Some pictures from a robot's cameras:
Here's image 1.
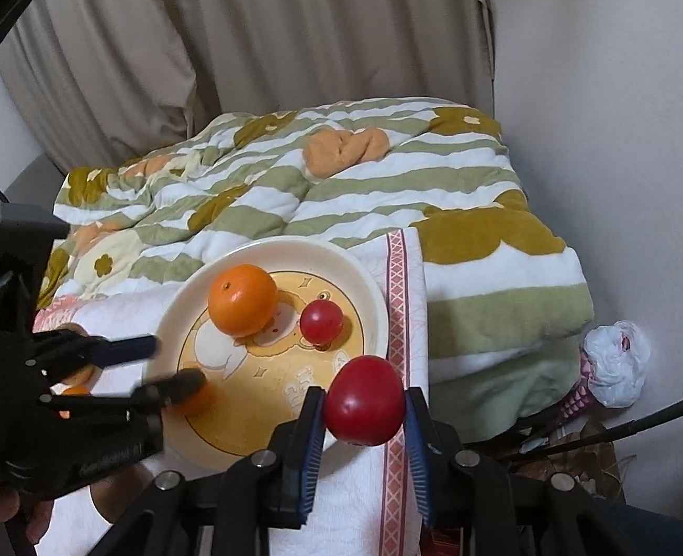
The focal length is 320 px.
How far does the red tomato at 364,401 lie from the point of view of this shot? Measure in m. 0.102 metres
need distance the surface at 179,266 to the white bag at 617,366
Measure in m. 0.841 metres
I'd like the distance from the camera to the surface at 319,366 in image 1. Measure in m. 0.227 metres
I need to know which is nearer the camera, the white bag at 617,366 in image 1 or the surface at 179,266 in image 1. The white bag at 617,366 in image 1
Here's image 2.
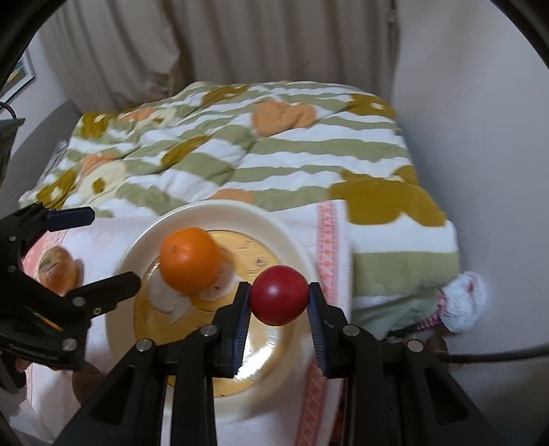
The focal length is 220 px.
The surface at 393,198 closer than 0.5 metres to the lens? Yes
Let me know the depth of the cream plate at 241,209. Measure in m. 0.205 metres
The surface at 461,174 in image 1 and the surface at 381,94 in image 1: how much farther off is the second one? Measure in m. 0.535 metres
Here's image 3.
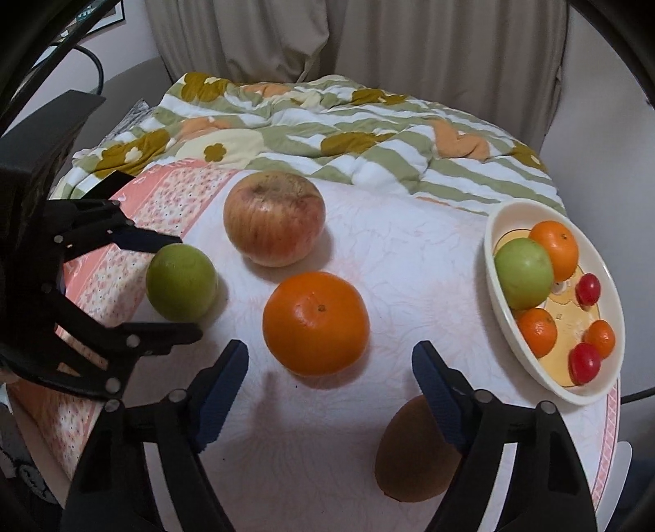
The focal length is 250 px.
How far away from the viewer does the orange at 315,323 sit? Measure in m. 0.117 metres
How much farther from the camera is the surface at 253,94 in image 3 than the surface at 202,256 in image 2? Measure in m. 0.579 metres
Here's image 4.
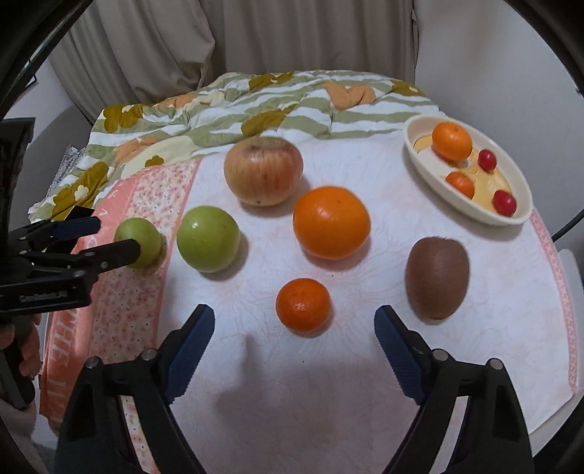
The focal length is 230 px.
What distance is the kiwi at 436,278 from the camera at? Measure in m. 0.129 metres
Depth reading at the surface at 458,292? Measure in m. 0.124 metres
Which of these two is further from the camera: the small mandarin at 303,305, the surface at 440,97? The surface at 440,97
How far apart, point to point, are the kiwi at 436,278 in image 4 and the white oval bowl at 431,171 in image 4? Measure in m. 0.112 metres
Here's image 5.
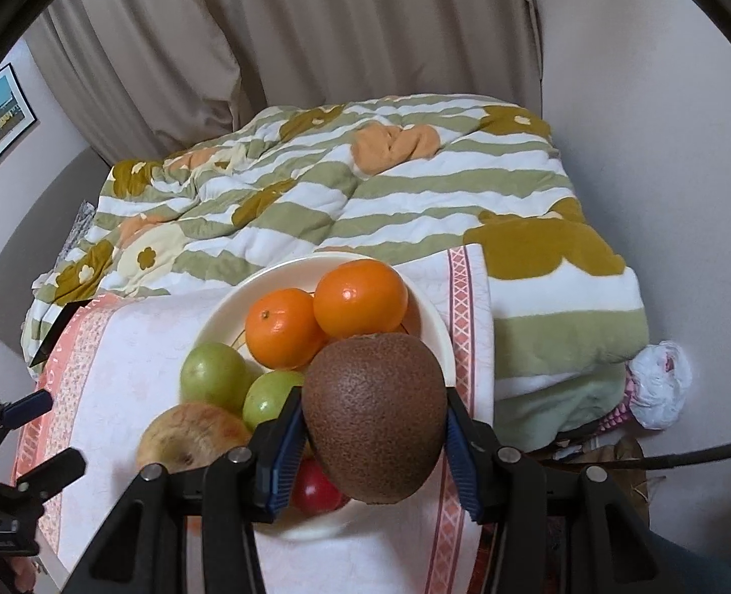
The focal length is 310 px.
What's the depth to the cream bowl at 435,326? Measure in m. 0.183 metres
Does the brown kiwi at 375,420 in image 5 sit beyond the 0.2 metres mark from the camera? No
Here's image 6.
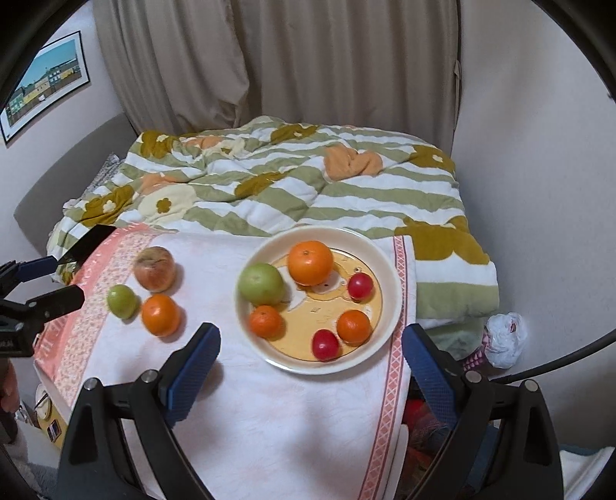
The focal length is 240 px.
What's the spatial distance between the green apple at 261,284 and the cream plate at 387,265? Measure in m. 0.154 metres
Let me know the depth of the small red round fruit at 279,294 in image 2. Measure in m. 0.104 metres
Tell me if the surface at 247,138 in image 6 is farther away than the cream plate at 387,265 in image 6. Yes
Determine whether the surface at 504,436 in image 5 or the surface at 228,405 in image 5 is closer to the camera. The surface at 228,405 in image 5
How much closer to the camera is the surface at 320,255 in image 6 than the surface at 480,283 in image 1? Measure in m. 0.093 metres
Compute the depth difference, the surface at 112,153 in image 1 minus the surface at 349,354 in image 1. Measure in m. 0.974 metres
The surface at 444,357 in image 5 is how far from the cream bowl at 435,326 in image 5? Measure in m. 0.021 metres
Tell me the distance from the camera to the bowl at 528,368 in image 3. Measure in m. 0.116 metres
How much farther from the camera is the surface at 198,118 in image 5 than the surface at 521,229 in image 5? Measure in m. 0.685 metres
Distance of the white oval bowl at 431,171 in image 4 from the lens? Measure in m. 0.178 metres
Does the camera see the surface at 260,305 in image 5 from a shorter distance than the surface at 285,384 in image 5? No
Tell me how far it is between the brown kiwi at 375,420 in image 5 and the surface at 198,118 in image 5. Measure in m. 1.482 metres
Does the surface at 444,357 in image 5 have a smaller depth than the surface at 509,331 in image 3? No
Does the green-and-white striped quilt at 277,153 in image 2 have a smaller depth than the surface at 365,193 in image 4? No
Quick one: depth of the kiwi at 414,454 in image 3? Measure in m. 0.091 metres
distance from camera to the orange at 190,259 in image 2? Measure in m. 0.161 metres
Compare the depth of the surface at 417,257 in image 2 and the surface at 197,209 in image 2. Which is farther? The surface at 417,257 in image 2
